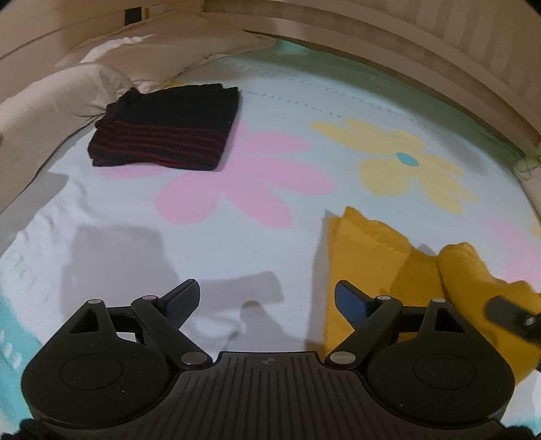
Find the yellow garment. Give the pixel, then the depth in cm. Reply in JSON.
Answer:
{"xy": [369, 257], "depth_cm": 22.9}

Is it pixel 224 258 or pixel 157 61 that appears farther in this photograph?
pixel 157 61

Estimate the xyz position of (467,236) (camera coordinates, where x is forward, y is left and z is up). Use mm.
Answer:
(286, -297, -12)

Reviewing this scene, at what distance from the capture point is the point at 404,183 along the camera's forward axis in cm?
33.4

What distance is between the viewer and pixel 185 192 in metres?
0.26

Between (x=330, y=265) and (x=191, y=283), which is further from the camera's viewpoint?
(x=330, y=265)

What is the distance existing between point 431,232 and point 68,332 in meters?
0.36

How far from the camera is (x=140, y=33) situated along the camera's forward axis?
484 mm

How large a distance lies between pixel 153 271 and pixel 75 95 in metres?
0.34

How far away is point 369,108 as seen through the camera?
1.624ft

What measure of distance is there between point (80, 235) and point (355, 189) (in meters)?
0.32

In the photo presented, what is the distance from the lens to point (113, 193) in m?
0.24

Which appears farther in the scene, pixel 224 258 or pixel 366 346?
pixel 224 258

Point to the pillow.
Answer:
(64,91)

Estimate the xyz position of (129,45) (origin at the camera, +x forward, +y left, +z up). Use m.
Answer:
(0.405, 0.320, 0.426)

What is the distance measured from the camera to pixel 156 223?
0.750 ft

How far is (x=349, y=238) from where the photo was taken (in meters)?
0.24

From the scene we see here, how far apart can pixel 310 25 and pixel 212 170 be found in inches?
30.86

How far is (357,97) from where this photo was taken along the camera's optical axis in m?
0.53
